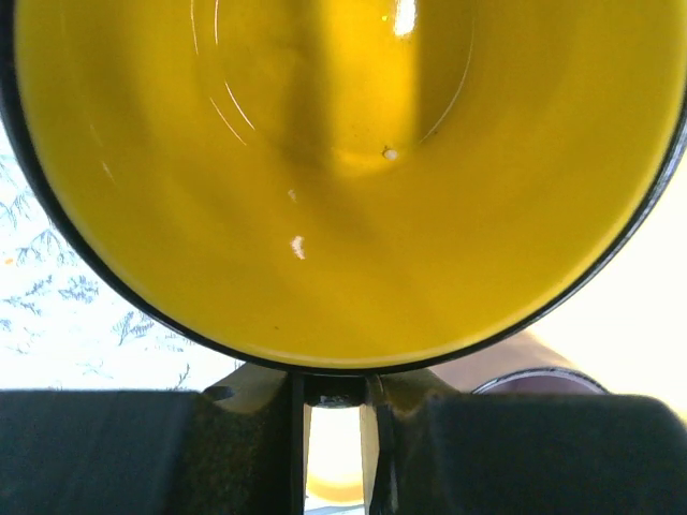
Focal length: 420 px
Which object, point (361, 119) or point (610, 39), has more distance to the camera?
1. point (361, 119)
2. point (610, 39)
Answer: 1
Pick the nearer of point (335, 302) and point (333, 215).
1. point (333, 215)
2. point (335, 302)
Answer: 2
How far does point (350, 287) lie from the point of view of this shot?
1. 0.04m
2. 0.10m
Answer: 2
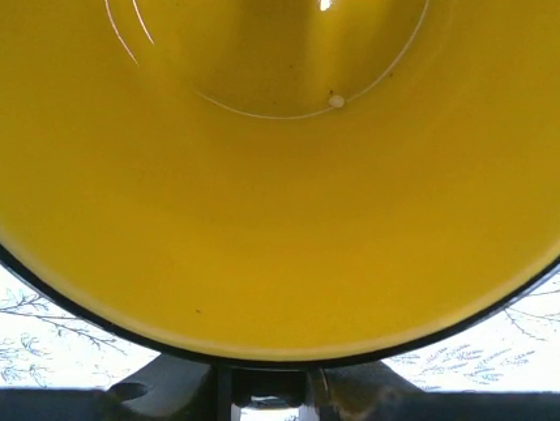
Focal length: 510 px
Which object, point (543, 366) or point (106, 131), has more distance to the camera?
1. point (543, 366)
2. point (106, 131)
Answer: 1
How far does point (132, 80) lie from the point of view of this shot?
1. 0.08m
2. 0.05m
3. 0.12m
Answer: 3
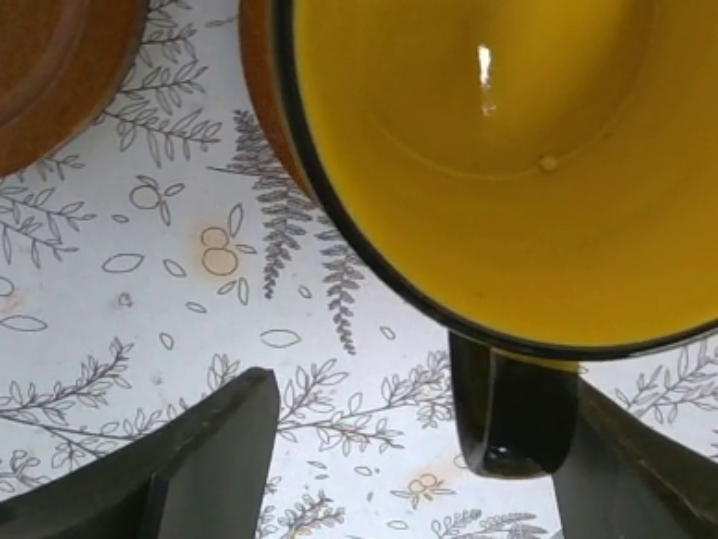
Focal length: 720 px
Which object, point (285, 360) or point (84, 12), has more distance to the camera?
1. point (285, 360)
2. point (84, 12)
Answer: 1
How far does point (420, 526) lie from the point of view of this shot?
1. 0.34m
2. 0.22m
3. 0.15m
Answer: 2
